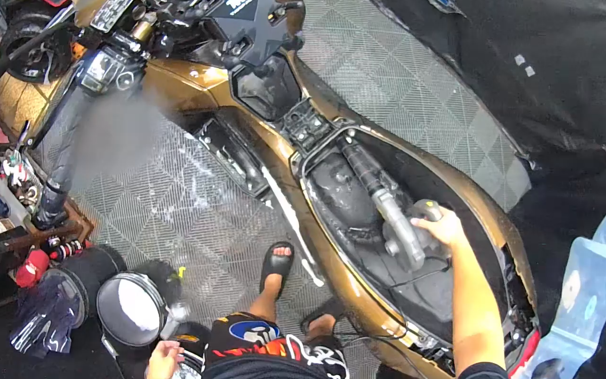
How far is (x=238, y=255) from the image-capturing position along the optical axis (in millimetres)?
1369

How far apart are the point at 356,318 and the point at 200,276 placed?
956 mm

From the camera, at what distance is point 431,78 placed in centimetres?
147.1

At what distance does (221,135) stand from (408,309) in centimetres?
83.9

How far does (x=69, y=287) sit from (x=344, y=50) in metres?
1.700

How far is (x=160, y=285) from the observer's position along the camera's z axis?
1.296 metres

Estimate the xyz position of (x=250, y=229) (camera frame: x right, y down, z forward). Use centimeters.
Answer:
(-24.6, 18.7, 136.2)

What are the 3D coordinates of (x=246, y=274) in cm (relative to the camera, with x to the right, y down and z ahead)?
(-27.7, 41.2, 137.7)

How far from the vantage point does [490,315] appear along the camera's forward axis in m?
0.364

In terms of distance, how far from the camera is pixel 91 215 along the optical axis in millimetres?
1277

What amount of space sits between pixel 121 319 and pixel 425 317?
4.059 ft

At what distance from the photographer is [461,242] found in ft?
1.800

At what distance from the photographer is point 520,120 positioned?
4.736ft

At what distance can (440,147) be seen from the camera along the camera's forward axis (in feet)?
4.839

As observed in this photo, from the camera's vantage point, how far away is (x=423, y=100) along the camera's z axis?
57.41 inches

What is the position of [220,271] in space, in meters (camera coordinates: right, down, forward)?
(-0.406, 0.394, 1.355)

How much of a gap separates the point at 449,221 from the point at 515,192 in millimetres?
1439

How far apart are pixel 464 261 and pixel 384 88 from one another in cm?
115.3
